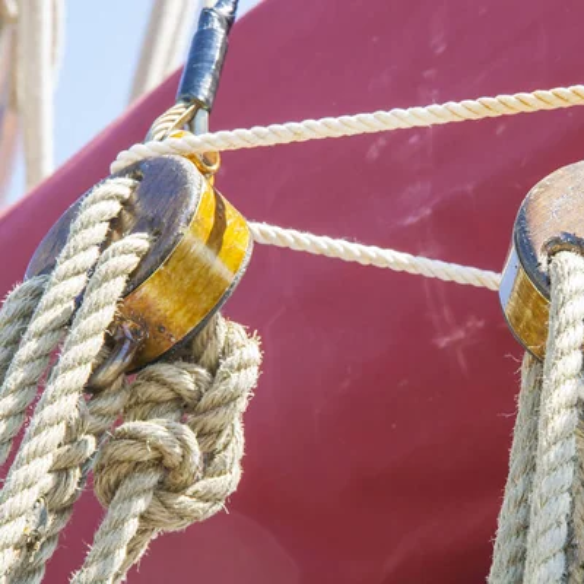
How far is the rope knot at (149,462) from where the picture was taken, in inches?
Close to 40.1 in.
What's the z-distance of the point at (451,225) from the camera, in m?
Around 1.405 m.
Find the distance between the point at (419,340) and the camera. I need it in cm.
The camera is 140.3 cm from the point at (419,340).
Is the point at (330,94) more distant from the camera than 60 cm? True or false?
true
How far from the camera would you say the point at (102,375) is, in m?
I'd estimate 1.026 m.
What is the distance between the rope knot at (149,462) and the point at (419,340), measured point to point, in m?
Approximately 0.423 m.
